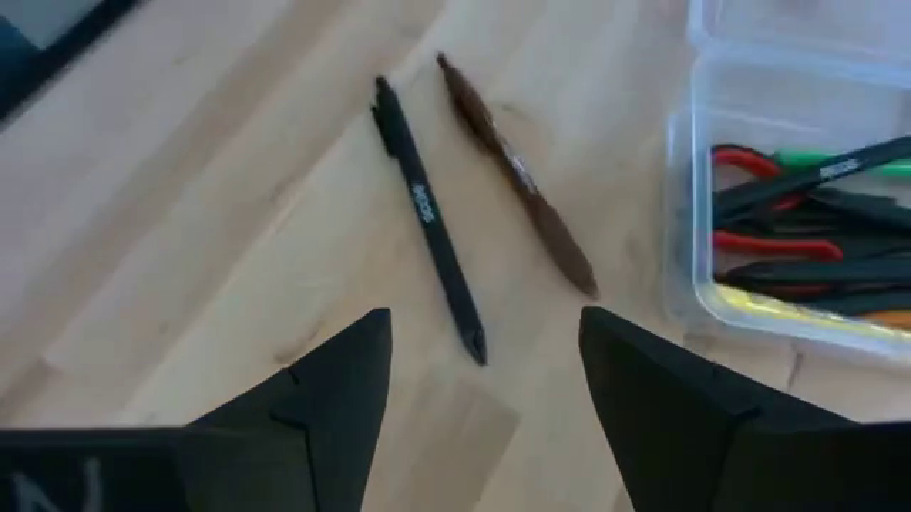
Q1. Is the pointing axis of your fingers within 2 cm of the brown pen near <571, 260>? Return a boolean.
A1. false

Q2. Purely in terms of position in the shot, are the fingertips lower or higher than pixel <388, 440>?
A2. higher

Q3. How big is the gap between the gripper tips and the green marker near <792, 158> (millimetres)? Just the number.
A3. 189

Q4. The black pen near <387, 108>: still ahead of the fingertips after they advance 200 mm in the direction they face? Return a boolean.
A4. false

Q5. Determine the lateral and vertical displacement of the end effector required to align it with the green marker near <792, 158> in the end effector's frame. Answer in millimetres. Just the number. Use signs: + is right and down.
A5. (146, -23)

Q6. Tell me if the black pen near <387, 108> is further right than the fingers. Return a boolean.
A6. false

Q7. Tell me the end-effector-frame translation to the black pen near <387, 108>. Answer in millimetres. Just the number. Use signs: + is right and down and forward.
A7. (-42, -43, 135)

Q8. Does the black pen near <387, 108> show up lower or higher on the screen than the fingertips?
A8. higher

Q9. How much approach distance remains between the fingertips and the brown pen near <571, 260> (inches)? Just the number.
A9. 3.4

